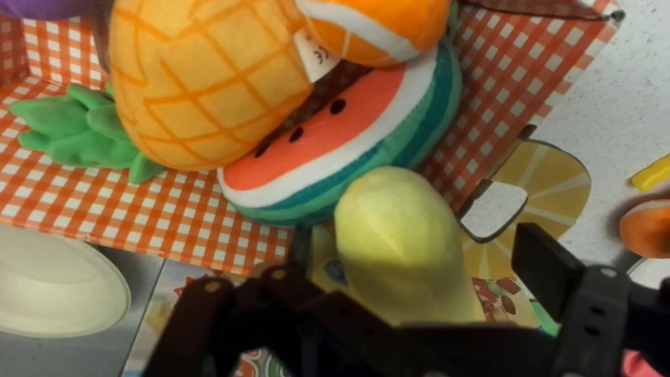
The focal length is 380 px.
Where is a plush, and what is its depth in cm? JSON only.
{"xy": [210, 80], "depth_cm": 13.4}
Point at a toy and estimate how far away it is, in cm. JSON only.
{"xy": [380, 127], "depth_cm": 15.0}
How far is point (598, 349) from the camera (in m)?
0.08
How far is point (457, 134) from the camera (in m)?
0.19
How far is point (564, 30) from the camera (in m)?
0.14
